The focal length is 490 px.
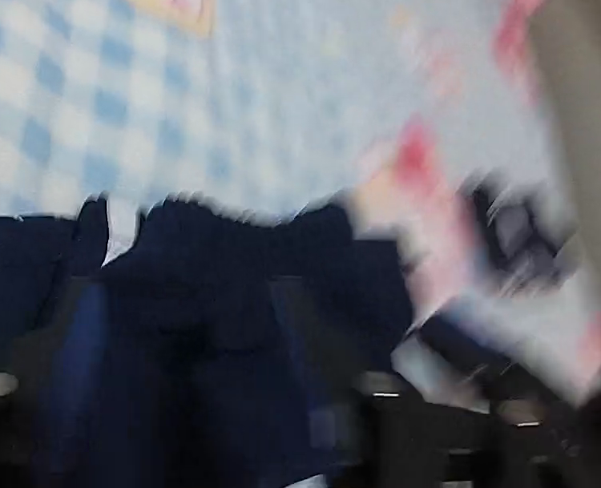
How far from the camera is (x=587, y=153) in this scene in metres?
0.884

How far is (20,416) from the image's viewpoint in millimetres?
70

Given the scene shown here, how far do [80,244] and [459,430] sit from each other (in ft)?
0.402

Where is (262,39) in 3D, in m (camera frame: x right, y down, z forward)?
(-0.020, -0.123, 0.282)

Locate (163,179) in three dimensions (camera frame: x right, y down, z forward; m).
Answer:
(-0.052, -0.024, 0.182)

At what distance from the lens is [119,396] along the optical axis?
0.141 metres

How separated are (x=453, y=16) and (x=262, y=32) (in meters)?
0.547

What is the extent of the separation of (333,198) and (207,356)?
14.6 cm

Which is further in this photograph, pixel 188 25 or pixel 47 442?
pixel 188 25

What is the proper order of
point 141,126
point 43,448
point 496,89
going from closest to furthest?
point 43,448 < point 141,126 < point 496,89

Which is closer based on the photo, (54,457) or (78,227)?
(54,457)

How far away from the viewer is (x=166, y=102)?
19.4 centimetres

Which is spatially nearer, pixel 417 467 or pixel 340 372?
pixel 417 467

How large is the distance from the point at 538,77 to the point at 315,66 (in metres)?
0.729

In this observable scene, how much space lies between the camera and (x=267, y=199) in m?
0.236

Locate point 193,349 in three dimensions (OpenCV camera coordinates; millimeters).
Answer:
(-36, 37, 168)

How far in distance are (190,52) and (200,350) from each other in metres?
0.137

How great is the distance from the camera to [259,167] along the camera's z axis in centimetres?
23.8

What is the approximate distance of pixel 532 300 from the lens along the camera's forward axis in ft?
1.711

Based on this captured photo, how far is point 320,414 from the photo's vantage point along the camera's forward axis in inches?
3.38

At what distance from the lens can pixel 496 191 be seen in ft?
1.743

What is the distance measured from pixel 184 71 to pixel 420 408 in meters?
0.180

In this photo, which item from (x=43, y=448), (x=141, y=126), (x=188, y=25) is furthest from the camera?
(x=188, y=25)
